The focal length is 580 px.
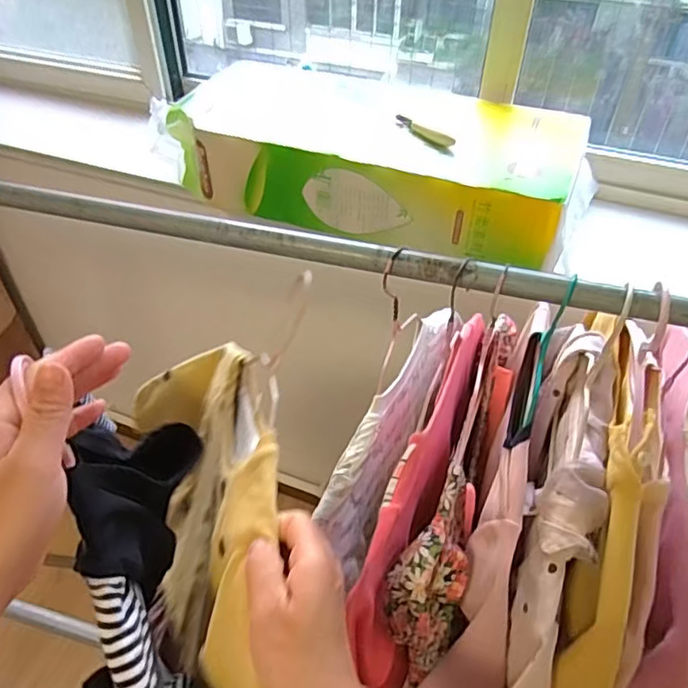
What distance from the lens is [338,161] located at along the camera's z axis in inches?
33.59

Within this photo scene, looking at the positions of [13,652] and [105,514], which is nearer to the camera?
[105,514]

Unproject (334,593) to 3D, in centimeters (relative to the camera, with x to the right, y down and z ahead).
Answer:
(-0.6, 15.5, 36.0)

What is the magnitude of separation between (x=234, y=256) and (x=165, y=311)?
266mm

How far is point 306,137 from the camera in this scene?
91.0cm

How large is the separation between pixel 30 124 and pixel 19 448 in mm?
1553

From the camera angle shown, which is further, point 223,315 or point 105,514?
point 223,315

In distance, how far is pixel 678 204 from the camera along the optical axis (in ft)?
3.693

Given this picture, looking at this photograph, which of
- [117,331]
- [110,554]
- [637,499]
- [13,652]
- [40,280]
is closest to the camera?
[110,554]

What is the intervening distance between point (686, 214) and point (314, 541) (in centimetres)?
107.5

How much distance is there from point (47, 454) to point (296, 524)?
16.6 centimetres

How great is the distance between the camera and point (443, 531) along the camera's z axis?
48.8 cm

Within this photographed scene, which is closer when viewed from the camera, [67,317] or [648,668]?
[648,668]

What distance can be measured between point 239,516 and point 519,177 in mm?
611

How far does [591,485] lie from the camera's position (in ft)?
1.607

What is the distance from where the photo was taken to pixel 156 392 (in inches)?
29.29

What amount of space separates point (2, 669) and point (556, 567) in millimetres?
1415

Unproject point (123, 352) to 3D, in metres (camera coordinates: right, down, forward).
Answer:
(-0.153, 0.006, 0.401)

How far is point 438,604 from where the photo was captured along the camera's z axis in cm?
52.6

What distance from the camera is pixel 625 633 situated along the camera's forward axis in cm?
46.9

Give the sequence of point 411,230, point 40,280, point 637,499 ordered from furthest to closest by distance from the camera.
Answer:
point 40,280
point 411,230
point 637,499

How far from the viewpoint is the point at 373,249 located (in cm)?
52.1

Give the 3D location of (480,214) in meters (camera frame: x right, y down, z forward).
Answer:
(0.194, -0.185, 0.823)
